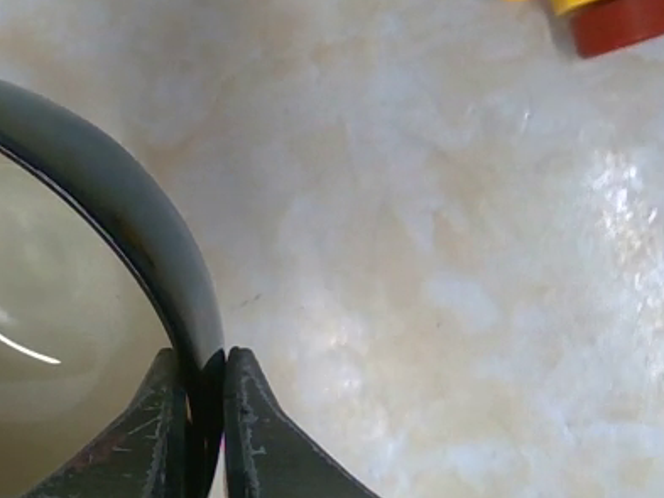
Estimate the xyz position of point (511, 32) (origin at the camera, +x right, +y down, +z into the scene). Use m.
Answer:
(0.054, -0.067, 0.235)

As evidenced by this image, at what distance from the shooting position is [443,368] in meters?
0.26

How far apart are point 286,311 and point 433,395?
0.06 m

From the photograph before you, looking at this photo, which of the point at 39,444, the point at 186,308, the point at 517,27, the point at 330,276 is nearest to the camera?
the point at 186,308

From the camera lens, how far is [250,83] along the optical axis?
246mm

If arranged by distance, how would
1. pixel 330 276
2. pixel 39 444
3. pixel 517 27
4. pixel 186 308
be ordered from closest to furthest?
pixel 186 308 < pixel 39 444 < pixel 517 27 < pixel 330 276

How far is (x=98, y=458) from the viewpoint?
85mm

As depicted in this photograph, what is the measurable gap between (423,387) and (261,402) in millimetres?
158

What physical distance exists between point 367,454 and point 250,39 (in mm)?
151

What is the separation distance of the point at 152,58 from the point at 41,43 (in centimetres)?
4.3

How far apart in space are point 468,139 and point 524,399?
8.9 centimetres

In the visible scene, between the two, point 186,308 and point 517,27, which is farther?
point 517,27

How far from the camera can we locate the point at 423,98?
241 millimetres

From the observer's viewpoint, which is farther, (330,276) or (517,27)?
(330,276)

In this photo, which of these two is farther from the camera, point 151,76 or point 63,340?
point 151,76

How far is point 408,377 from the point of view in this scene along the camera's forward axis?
0.847 feet

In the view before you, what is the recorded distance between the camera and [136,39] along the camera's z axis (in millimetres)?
248

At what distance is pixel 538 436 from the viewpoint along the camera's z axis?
0.26m

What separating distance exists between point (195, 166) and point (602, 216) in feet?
0.44

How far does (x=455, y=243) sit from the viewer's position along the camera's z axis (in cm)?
24.8

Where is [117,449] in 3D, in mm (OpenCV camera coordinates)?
(-27, 25, 88)

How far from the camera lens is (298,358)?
0.26 meters

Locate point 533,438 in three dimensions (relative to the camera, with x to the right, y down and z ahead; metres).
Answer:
(0.067, 0.064, 0.257)
